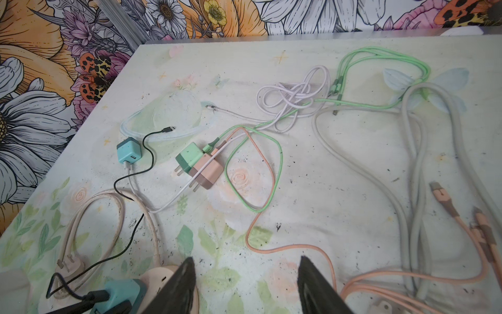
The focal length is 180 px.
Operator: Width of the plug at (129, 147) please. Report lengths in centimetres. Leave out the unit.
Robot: 4.7
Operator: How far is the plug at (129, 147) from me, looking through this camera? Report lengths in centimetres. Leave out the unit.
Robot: 37.4
